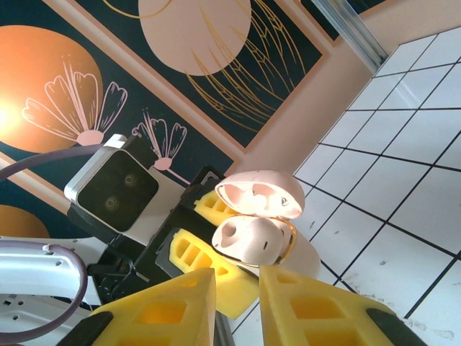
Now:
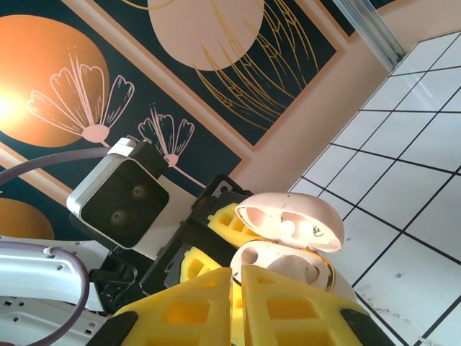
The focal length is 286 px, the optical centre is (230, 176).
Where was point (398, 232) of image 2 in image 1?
[382, 223]
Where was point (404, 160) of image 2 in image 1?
[387, 155]
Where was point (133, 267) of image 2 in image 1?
[129, 259]
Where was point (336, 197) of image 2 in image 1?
[324, 194]
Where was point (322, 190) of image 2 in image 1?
[311, 188]
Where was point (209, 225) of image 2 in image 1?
[195, 209]
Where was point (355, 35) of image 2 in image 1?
[339, 39]
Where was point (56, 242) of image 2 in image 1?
[54, 240]
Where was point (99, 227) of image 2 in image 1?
[94, 212]
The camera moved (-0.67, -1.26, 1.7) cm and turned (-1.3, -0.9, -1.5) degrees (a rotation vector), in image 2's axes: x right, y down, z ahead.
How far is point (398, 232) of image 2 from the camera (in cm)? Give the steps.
In image 1: (382, 223)
Lens distortion: small
Without the rotation = (382, 223) rotated by (1.3, 0.9, 1.5) degrees = (386, 221)
Parallax in x = 386 - 398 = -12 px
Pixels from centre = 386 - 230 = 156 px
Depth = (focal length × move right - pixels from centre × move ahead) / parallax = (286 × (-0.67) - 156 × 1.7) / (-12) = (-191.62 - 265.2) / (-12) = -456.82 / (-12) = 38.1 cm
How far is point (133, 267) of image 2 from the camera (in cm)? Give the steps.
In image 1: (129, 259)
Lens distortion: small
Without the rotation = (129, 259) rotated by (1.3, 0.9, 1.5) degrees = (133, 249)
Parallax in y = 249 - 267 = -18 px
Pixels from centre = 249 - 176 = 73 px
Depth = (focal length × move down - pixels from centre × move ahead) / parallax = (286 × (-1.26) - 73 × 1.7) / (-18) = (-360.36 - 124.1) / (-18) = -484.46 / (-18) = 26.9 cm
